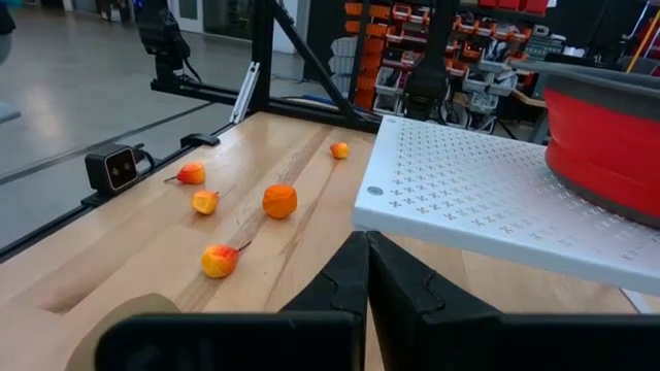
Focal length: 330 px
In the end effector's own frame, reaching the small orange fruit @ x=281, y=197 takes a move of 7 centimetres left, 9 centimetres down and 27 centimetres forward.
